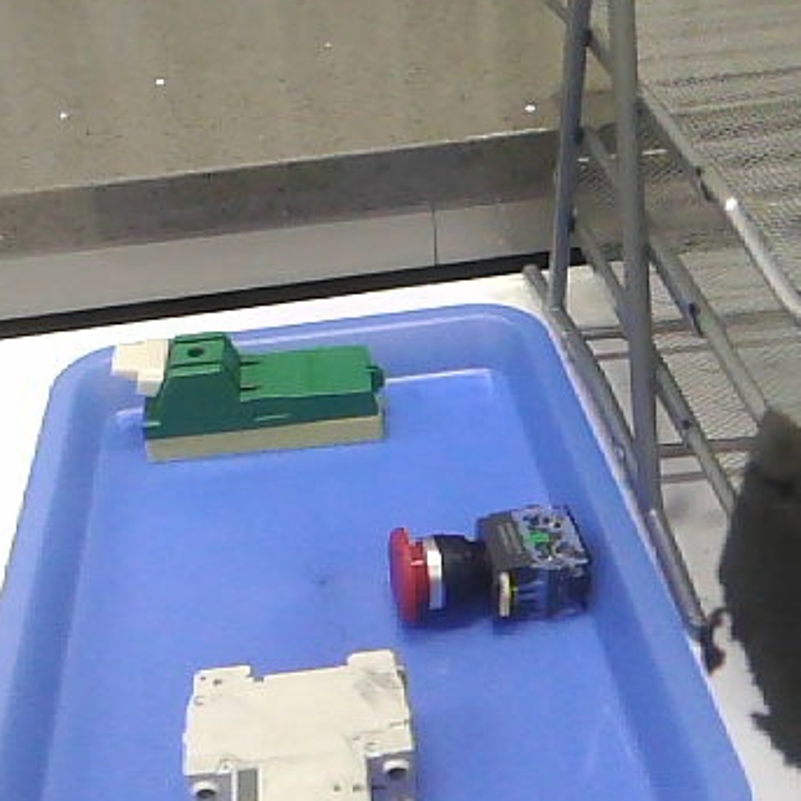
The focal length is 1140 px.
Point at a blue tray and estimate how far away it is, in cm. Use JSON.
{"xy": [73, 561], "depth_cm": 51.1}
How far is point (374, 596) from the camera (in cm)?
48.3
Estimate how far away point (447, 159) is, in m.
0.662
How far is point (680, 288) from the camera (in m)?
0.428
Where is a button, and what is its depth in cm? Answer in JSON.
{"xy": [486, 570], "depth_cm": 45.7}
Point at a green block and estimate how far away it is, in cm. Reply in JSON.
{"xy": [262, 395], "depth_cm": 56.1}
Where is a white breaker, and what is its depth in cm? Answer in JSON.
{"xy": [290, 753], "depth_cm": 38.0}
